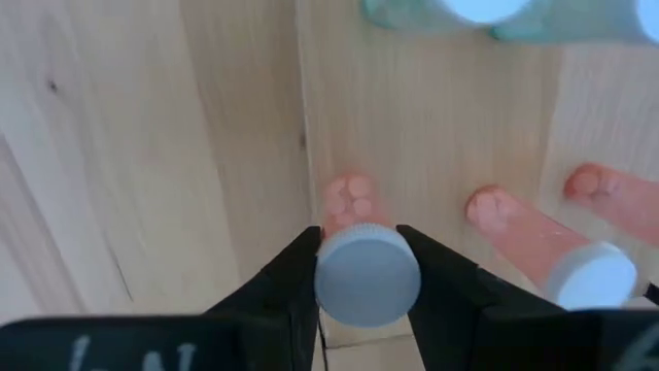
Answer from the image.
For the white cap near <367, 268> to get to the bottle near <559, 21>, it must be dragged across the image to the right.
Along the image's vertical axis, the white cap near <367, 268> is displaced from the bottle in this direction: down.
